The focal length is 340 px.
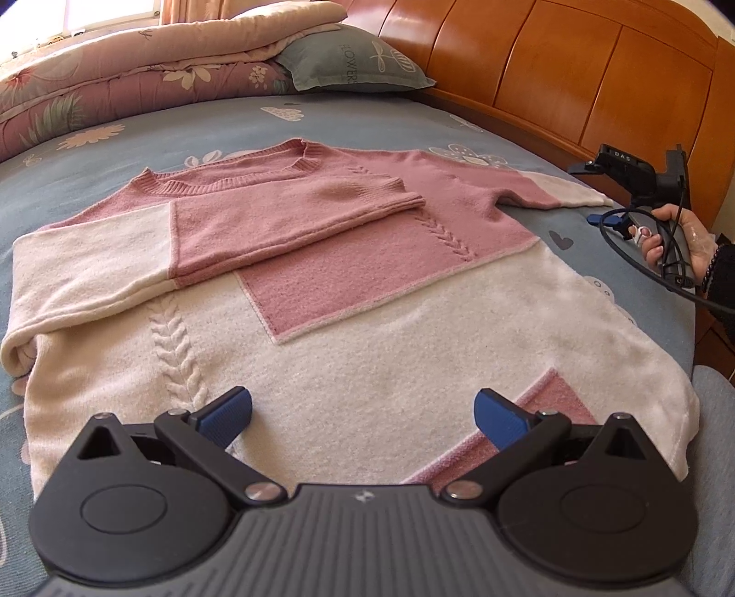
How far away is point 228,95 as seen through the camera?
0.67 meters

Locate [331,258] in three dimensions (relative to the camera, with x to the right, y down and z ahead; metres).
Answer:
(-0.023, -0.036, 0.237)

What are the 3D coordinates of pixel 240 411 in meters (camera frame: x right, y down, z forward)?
(-0.050, 0.041, 0.129)

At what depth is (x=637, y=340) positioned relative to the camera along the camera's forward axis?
0.779 feet

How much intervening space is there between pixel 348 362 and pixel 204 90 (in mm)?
795

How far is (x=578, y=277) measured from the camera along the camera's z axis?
0.28 m

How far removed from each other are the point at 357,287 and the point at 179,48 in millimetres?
802

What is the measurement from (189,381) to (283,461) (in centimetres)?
6.2

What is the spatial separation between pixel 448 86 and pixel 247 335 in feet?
3.18

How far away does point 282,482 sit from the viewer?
12.4 cm

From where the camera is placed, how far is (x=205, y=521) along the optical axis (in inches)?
1.76

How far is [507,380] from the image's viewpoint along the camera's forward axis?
18.4 centimetres

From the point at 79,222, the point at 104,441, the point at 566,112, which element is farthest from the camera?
the point at 566,112

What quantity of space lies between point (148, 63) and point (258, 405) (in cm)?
84.8

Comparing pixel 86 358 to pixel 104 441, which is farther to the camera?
pixel 86 358

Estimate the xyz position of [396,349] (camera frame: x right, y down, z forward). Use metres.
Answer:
(0.018, 0.022, 0.188)

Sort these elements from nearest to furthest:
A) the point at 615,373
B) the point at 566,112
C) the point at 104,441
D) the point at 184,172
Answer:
1. the point at 104,441
2. the point at 615,373
3. the point at 184,172
4. the point at 566,112

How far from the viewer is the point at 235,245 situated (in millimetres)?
222

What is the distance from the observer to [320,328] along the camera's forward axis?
18.8cm

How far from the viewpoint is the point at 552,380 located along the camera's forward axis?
0.19 meters

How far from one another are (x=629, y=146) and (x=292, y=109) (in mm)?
733

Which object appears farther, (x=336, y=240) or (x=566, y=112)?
(x=566, y=112)

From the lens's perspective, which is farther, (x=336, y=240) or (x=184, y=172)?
(x=184, y=172)
